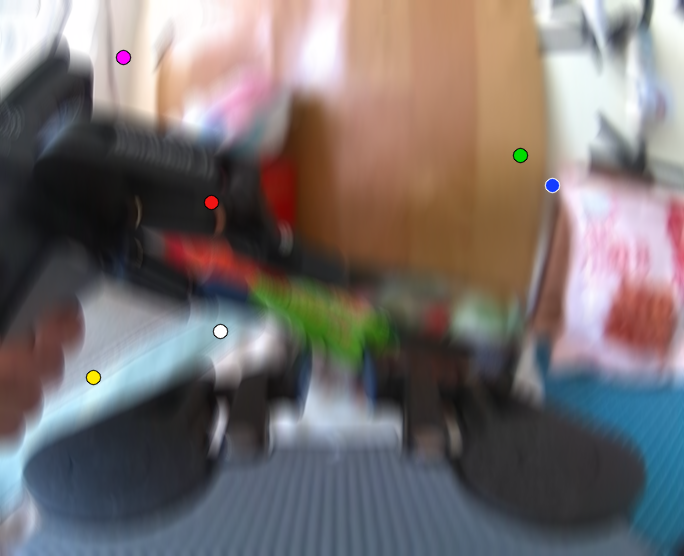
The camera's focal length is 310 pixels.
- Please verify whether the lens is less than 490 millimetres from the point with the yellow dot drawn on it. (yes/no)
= yes
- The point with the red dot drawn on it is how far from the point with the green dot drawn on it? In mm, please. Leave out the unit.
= 375
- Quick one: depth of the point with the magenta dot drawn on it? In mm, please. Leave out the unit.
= 561
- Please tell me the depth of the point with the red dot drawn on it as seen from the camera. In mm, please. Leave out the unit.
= 96
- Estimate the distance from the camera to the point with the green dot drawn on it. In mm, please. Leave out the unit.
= 327
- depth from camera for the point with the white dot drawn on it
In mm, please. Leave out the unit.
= 356
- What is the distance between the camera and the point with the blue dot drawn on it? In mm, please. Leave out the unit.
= 332
